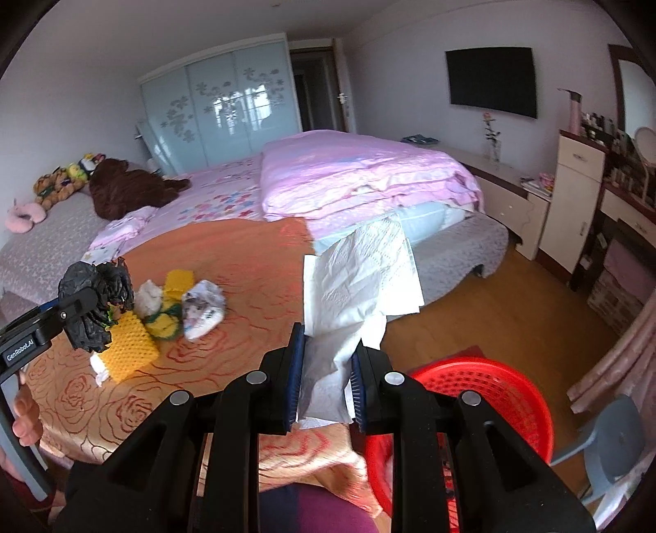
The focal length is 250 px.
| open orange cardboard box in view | 0 |
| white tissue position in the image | (361, 283) |
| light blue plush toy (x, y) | Not in view |
